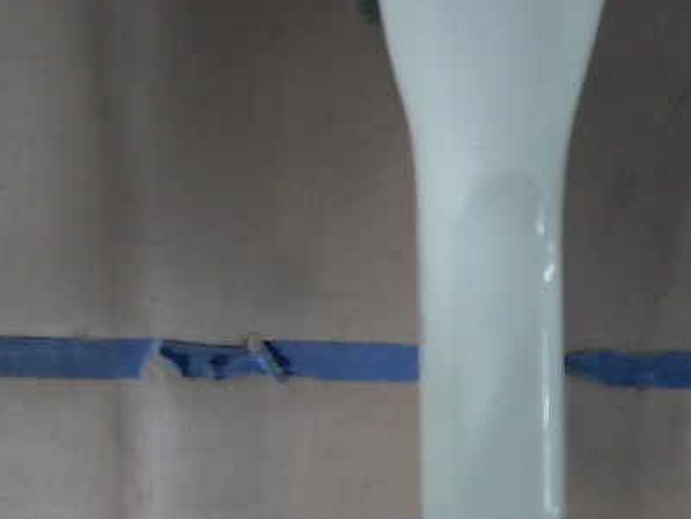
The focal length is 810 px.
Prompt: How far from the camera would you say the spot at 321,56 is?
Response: 179mm

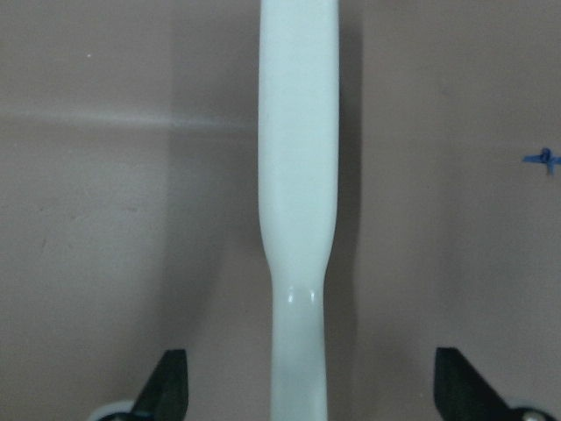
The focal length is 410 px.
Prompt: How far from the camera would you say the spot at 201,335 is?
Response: 243mm

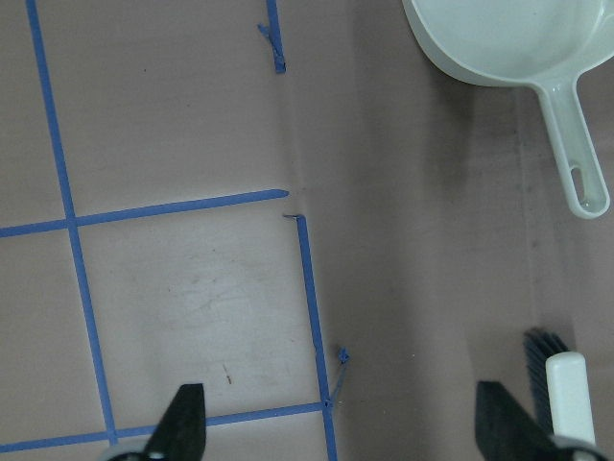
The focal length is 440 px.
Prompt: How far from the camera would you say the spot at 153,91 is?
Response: 457mm

